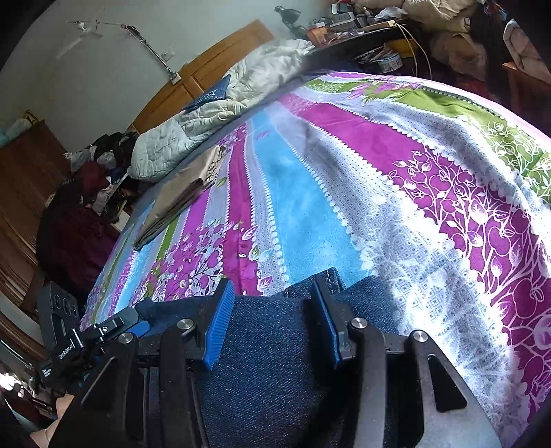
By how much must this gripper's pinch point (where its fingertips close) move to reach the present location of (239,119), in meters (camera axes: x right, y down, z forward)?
(-0.157, -0.517, 0.698)

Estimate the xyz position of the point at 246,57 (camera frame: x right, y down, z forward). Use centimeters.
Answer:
(-18.2, -111.7, 103.2)

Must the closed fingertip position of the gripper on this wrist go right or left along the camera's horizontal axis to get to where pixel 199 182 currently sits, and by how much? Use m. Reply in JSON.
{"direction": "left", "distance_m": 0.146}

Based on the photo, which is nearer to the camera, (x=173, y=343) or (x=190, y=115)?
(x=173, y=343)

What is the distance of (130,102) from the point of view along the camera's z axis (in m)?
1.227

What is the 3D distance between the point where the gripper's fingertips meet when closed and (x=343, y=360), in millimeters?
73

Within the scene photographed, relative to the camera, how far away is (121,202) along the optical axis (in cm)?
122.6

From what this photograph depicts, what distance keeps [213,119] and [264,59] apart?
48.4 cm

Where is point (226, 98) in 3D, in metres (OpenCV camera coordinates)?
(-0.251, -0.671, 0.922)

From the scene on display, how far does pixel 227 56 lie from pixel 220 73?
0.475 feet

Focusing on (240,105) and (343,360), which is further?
(240,105)

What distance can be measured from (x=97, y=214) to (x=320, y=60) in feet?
5.554

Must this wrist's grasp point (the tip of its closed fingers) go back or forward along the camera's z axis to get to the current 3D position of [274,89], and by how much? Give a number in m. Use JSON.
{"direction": "forward", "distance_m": 0.698}

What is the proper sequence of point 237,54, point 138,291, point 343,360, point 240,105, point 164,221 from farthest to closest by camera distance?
point 237,54 → point 240,105 → point 164,221 → point 138,291 → point 343,360

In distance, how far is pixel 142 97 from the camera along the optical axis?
1229 mm

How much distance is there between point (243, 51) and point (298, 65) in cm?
62.2

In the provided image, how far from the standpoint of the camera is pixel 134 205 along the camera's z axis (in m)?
1.298

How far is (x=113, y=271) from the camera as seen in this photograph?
0.521 m

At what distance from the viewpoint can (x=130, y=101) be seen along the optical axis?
48.12 inches

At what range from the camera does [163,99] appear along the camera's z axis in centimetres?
126.3

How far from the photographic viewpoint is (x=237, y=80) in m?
0.954

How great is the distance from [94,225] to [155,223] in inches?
45.19

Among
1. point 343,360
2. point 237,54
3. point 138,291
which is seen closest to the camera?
point 343,360

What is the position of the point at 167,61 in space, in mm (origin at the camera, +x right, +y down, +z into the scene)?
(-818, -1277, 1080)

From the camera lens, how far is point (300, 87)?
0.594 meters

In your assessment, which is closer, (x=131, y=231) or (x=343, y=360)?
(x=343, y=360)

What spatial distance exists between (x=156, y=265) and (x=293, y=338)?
285mm
